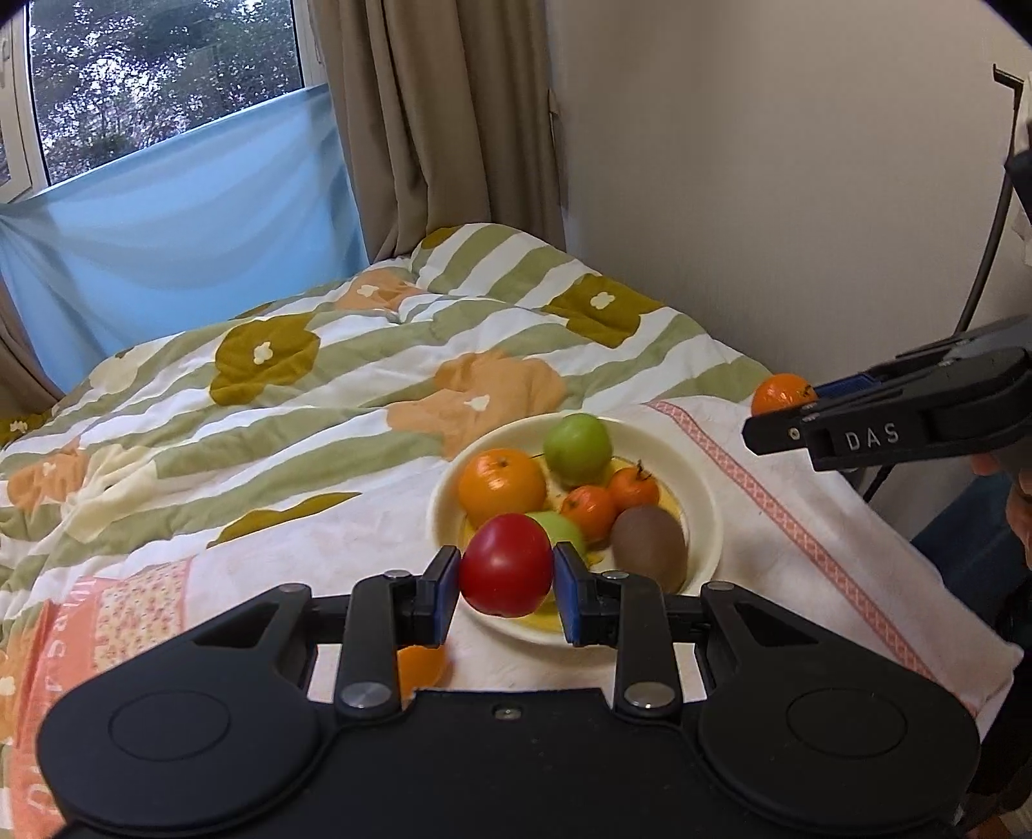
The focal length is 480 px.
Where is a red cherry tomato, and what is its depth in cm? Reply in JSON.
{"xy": [507, 560], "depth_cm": 13.7}
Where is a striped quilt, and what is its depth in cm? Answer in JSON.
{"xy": [338, 394], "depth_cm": 77.8}
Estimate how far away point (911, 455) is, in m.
0.102
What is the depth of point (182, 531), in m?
0.615
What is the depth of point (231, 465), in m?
0.687
